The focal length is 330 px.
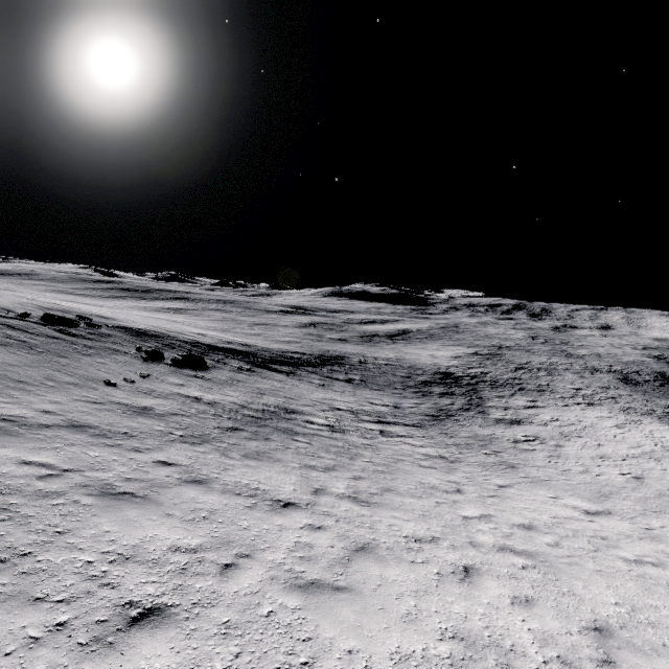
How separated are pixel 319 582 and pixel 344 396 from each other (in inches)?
808

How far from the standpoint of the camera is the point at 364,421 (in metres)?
20.6

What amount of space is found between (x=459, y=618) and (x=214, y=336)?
36.0 m

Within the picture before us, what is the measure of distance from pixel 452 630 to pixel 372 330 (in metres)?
67.4

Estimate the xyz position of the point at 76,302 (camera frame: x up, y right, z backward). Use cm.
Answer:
(531, -4290, -5569)

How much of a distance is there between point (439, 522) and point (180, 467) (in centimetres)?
702

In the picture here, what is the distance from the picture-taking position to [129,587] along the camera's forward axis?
14.6 feet

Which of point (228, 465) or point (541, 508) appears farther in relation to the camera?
point (541, 508)

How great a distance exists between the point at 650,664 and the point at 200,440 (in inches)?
434

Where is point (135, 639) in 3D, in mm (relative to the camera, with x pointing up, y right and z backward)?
(-3425, -2238, -3760)

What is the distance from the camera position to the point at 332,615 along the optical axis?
4.82 metres

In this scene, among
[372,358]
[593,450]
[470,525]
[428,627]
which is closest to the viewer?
[428,627]

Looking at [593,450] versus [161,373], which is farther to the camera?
[593,450]

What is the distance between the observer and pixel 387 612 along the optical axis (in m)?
5.13

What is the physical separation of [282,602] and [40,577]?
10.3 feet

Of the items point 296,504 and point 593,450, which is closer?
point 296,504

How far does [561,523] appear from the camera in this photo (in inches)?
412

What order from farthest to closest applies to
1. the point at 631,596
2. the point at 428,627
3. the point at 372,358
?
the point at 372,358 → the point at 631,596 → the point at 428,627

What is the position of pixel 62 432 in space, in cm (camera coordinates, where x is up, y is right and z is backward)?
(-252, -702, -862)

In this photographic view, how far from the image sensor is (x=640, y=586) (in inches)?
291

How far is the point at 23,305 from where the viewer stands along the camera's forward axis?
2339 cm

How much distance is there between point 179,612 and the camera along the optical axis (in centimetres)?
427

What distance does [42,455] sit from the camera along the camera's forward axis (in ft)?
23.7
